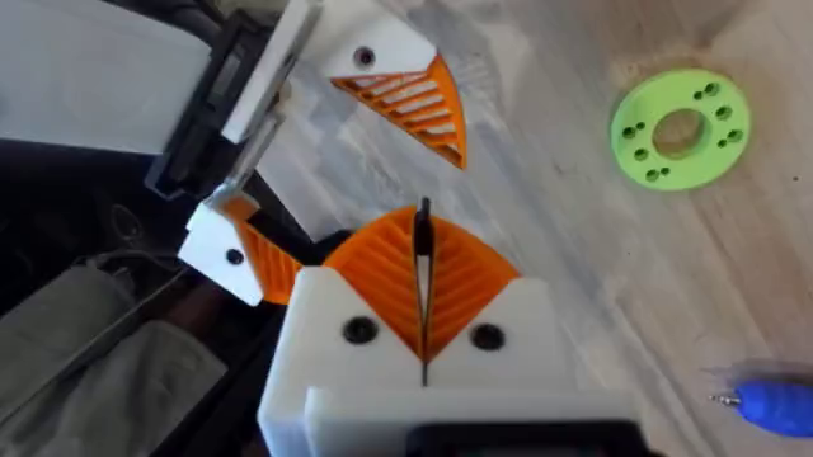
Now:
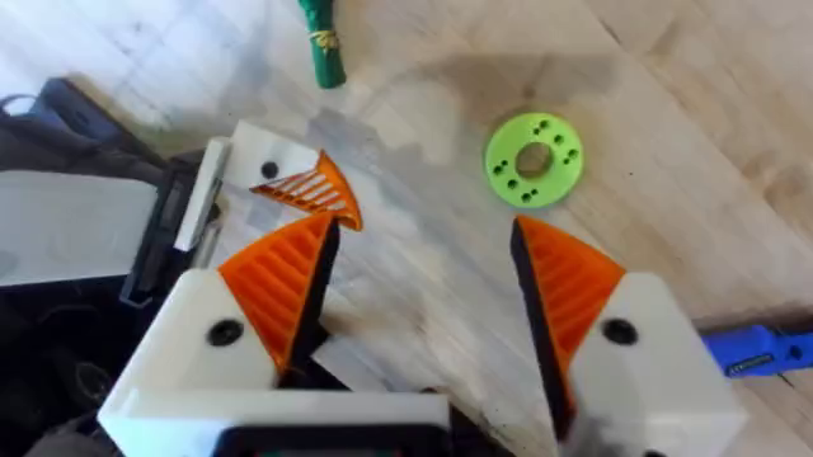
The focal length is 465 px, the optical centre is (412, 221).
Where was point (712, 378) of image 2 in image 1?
on the gripper
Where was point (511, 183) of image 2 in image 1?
[639, 153]
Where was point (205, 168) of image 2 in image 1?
[279, 35]
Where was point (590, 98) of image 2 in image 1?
[783, 67]
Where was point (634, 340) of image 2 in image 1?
on the gripper
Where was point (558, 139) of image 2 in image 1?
[723, 111]
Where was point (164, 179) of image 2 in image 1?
[222, 39]
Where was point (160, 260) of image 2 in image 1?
[200, 146]
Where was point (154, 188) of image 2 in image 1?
[208, 48]
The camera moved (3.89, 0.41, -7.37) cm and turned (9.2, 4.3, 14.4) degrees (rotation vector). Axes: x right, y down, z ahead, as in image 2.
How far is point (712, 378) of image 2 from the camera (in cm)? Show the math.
In image 1: it moves with the camera, so can't triangulate
Depth ≈ 10.7 cm
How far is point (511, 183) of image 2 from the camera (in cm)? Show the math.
In image 1: (639, 153)
Lens distortion: small
With the camera's turn undone = (639, 153) rotated by (-9.2, -4.3, -14.4) degrees = (580, 181)
Parallax in x = 580 - 511 = 69 px
Pixels from centre = 580 - 412 = 168 px
Depth = (focal length · move right - pixels from centre · move ahead) / parallax = (465 · 3.89 - 168 · (-7.37)) / 69 = (1808.85 - (-1238.16)) / 69 = 3047.01 / 69 = 44.2 cm
